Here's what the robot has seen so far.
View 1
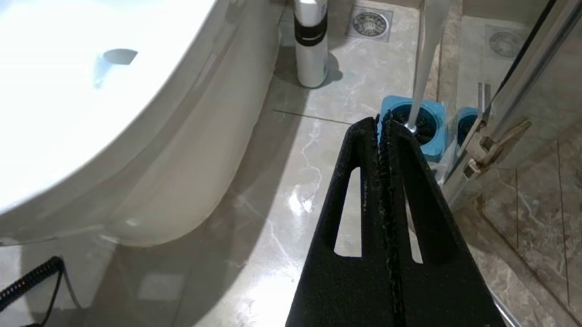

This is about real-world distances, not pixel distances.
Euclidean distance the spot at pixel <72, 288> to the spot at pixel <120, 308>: 3.7 inches
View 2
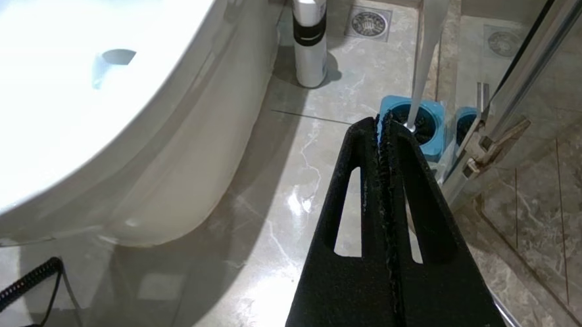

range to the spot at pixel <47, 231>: 17.1 inches
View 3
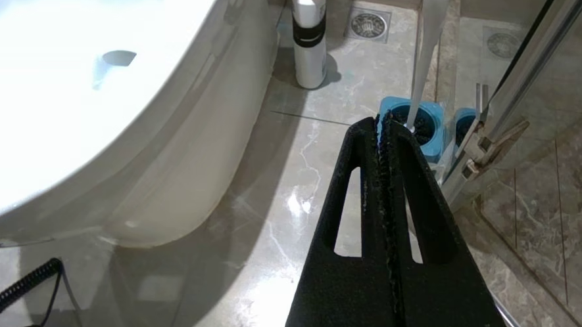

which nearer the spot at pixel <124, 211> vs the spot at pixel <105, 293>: the spot at pixel <124, 211>
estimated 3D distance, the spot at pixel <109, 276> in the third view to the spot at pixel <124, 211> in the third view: 10.7 inches
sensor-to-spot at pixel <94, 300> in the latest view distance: 28.9 inches
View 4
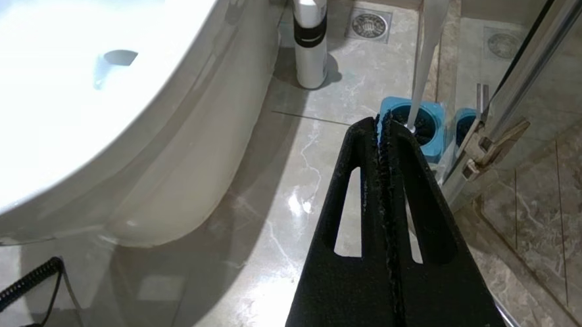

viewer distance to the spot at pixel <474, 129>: 18.2 inches
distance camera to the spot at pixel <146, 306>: 28.5 inches
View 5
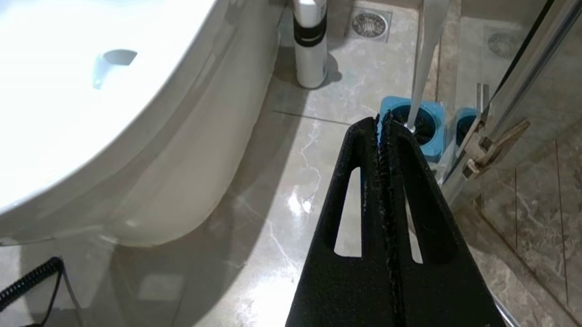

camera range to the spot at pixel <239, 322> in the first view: 27.3 inches
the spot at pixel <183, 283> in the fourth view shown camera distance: 28.7 inches
